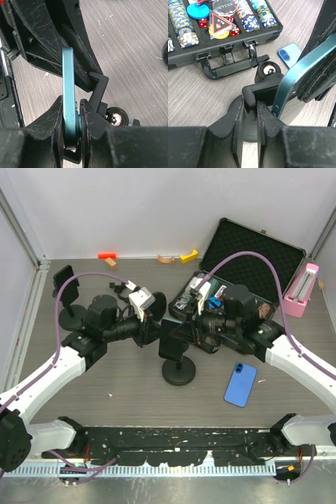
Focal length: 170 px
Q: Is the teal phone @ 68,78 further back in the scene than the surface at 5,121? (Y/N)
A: N
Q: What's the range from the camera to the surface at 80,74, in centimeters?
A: 16.4 centimetres
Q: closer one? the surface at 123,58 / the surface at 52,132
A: the surface at 52,132
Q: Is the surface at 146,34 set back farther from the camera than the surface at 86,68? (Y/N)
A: Y
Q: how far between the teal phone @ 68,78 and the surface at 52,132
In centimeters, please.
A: 4.3 centimetres
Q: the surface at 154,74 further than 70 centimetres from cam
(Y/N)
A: N
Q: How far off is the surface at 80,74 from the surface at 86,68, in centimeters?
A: 1.8 centimetres
